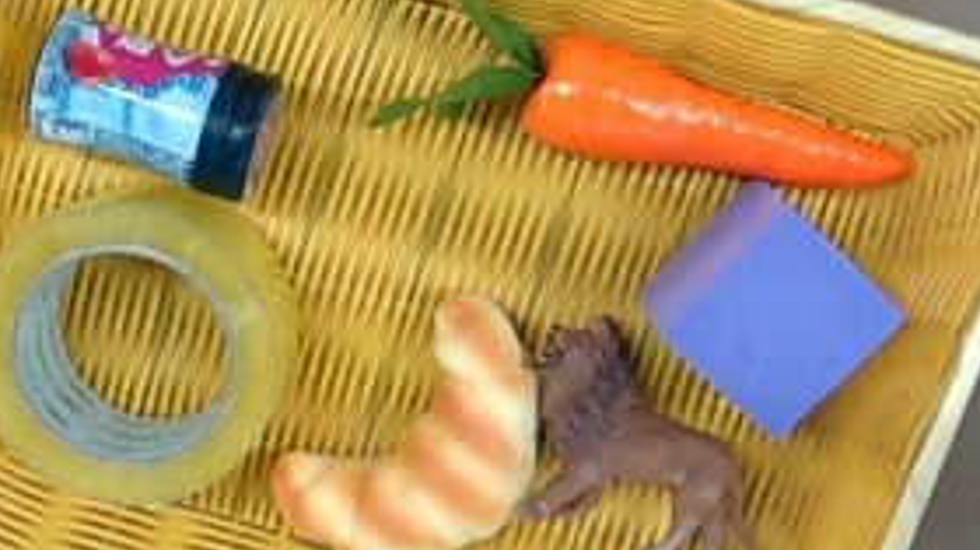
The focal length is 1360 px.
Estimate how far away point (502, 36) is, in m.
0.477
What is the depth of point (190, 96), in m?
0.461
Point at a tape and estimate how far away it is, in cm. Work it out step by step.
Position in the image: (106, 453)
Opposite edges: (129, 197), (129, 502)
Span in pixels = 502 - 197 = 305 px
Physical span ≈ 11.0 cm
Distance from the camera = focal length × physical span / span in pixels = 1360 × 11.0 / 305 = 49.0 cm
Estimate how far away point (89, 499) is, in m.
0.537
